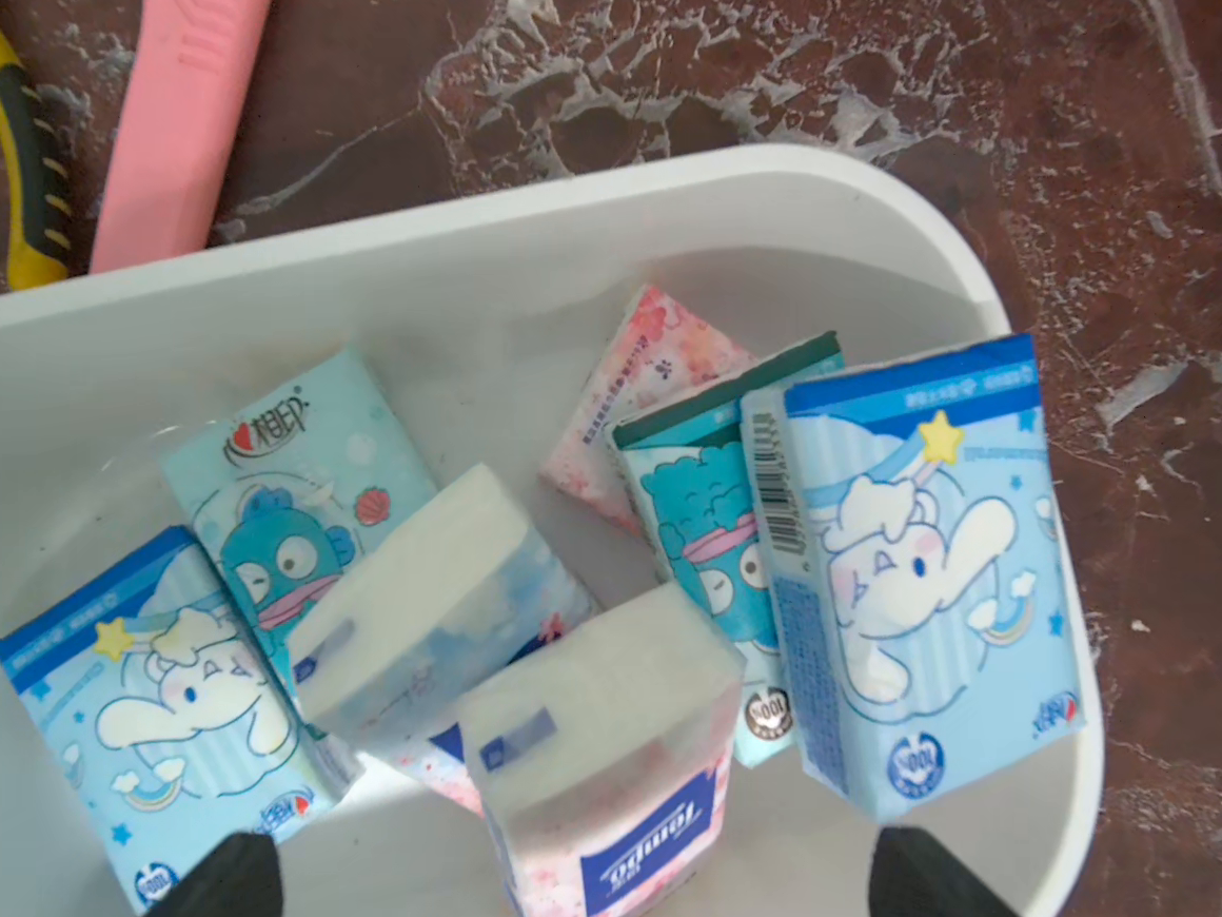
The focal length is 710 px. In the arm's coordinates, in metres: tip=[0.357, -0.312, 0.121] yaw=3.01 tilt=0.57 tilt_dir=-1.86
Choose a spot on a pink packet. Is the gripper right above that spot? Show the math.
Pink packet: pixel (670, 353)
Spot straight below the gripper: (559, 789)
Error right in the image: about 0.031 m
Error up in the image: about 0.082 m
Image right, in the arm's axes = (cos(yaw), sin(yaw)) = (cos(3.01), sin(3.01)) = (-0.991, 0.131)
Image up, in the arm's axes = (-sin(yaw), cos(yaw)) = (-0.131, -0.991)
Move = error right * image right + error up * image up = 0.031 * (-0.991, 0.131) + 0.082 * (-0.131, -0.991) = (-0.041, -0.077) m
Target = tip + move = (0.357, -0.312) + (-0.041, -0.077) = (0.316, -0.389) m
Distance to move = sqrt((-0.041)^2 + (-0.077)^2) = 0.087 m
Lined up (within 0.02 m)? 0.087 >= 0.02, so no
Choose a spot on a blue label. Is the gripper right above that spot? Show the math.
Blue label: pixel (634, 859)
Spot straight below the gripper: (559, 789)
Error right in the image: about 0.017 m
Error up in the image: about -0.021 m
Image right, in the arm's axes = (cos(yaw), sin(yaw)) = (cos(3.01), sin(3.01)) = (-0.991, 0.131)
Image up, in the arm's axes = (-sin(yaw), cos(yaw)) = (-0.131, -0.991)
Move = error right * image right + error up * image up = 0.017 * (-0.991, 0.131) + (-0.021) * (-0.131, -0.991) = (-0.014, 0.023) m
Target = tip + move = (0.357, -0.312) + (-0.014, 0.023) = (0.343, -0.289) m
Distance to move = sqrt((-0.014)^2 + 0.023^2) = 0.027 m
Lined up (within 0.02 m)? 0.027 >= 0.02, so no
